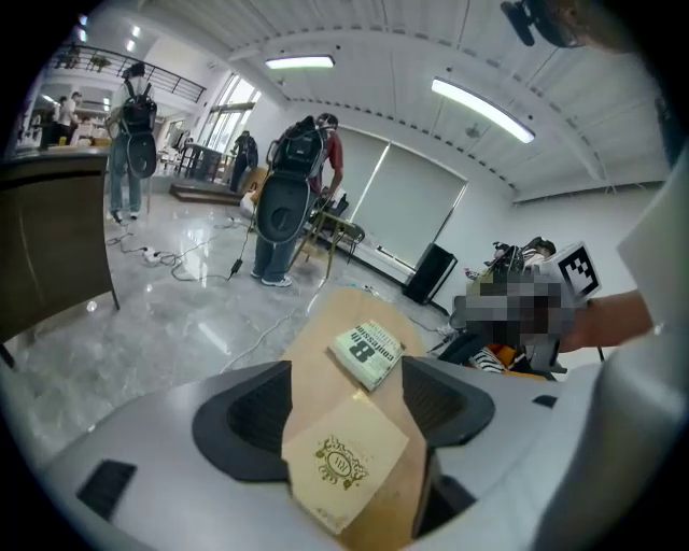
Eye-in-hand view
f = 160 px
nearer item, pixel 382,371 vs pixel 391,231 = pixel 382,371
pixel 391,231 distance from pixel 198,283 = 3.10 m
closer one (pixel 371,145, pixel 406,350) = pixel 406,350
distance from camera to pixel 476,234 = 2.54 m
